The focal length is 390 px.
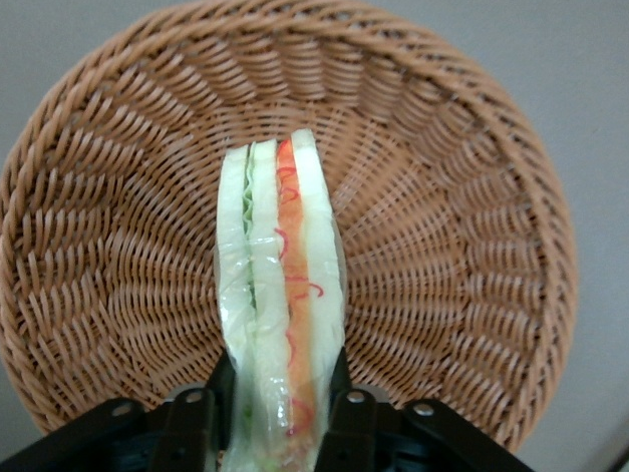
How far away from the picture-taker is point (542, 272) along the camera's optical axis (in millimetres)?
189

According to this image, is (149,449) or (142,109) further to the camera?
(142,109)

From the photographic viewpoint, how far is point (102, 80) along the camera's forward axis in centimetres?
17.8

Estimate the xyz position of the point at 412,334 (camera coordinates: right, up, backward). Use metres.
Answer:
(0.060, -0.060, -0.236)

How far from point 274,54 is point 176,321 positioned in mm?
162

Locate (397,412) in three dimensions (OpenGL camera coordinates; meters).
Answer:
(0.025, -0.053, -0.116)

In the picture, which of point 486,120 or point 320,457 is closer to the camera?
point 320,457

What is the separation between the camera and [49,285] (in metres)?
0.211

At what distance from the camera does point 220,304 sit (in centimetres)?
14.8

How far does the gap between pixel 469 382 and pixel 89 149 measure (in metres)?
0.243

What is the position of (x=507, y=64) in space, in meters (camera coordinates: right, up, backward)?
(0.110, 0.098, -0.222)

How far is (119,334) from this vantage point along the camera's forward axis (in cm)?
24.3

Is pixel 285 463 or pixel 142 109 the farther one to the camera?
pixel 142 109

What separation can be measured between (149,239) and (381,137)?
14.7 centimetres

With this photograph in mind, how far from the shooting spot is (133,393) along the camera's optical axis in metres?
0.242

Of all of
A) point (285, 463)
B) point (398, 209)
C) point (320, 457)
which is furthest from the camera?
point (398, 209)

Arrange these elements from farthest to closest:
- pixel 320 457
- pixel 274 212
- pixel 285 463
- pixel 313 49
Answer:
pixel 313 49
pixel 274 212
pixel 285 463
pixel 320 457

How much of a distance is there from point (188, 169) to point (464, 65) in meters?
0.152

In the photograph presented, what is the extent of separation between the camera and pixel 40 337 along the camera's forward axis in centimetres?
20.9

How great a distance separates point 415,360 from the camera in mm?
239

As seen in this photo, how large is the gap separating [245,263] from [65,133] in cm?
11.4

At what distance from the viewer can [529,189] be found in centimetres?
17.9

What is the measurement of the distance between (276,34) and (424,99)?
2.99 inches
